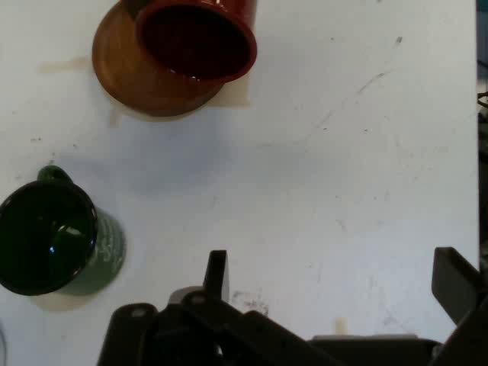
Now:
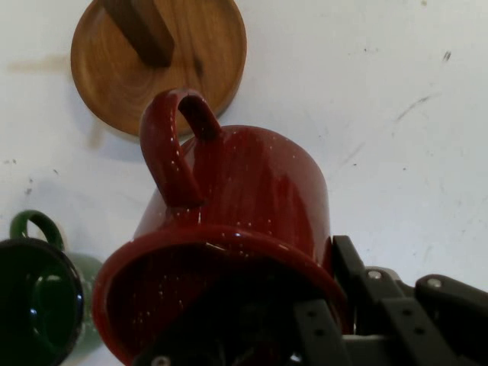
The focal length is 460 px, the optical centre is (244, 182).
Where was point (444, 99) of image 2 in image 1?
[397, 74]
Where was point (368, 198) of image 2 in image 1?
[336, 155]
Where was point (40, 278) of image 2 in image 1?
[62, 227]
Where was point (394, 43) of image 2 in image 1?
[355, 33]
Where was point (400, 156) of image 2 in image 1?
[362, 120]
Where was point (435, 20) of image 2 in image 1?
[388, 14]
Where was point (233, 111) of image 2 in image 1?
[224, 92]
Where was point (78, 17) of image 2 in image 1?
[97, 26]
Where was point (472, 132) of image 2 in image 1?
[421, 98]
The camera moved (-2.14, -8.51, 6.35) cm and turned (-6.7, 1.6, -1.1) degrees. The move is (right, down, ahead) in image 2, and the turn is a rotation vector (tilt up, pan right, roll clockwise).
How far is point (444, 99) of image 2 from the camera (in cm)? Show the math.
Same point in image 1: (397, 74)
Lens distortion: small
With the camera's turn undone = (397, 74) rotated by (6.7, -1.6, 1.1) degrees = (391, 20)
Parallax in y = 20 - 99 = -79 px
Pixels from centre = 20 - 182 = -162 px
Depth = (focal length * move down - pixels from centre * move ahead) / parallax = (460 * (-8.51) - (-162) * 6.35) / (-79) = (-3914.6 - (-1028.7)) / (-79) = -2885.9 / (-79) = 36.5 cm
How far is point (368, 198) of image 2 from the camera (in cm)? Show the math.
Same point in image 1: (336, 155)
Lens distortion: small
With the camera's turn undone = (336, 155) rotated by (6.7, -1.6, 1.1) degrees = (325, 102)
Parallax in y = 102 - 198 = -96 px
Pixels from centre = 102 - 182 = -80 px
Depth = (focal length * move down - pixels from centre * move ahead) / parallax = (460 * (-8.51) - (-80) * 6.35) / (-96) = (-3914.6 - (-508)) / (-96) = -3406.6 / (-96) = 35.5 cm
